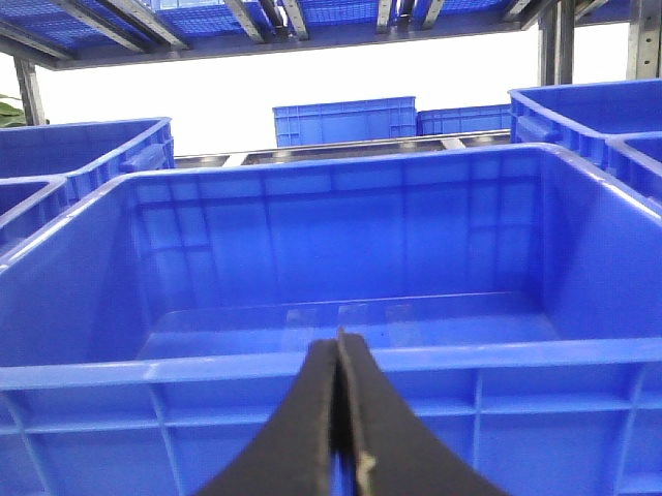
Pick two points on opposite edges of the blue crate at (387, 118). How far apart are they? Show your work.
Actual span ≈ 42.7 cm
Edge pixels: (275, 127), (415, 116)
Apparent span = √((415 − 275)² + (127 − 116)²) = 140 px
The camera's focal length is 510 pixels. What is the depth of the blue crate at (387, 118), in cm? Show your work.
Distance from the camera = focal length × actual span ÷ apparent span = 510 × 42.7 ÷ 140 = 155.6 cm
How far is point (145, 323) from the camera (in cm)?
52.6
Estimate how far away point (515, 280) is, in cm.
54.0
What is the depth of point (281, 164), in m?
0.503
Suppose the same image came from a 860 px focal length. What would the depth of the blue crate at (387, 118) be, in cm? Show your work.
Distance from the camera = focal length × actual span ÷ apparent span = 860 × 42.7 ÷ 140 = 262.3 cm
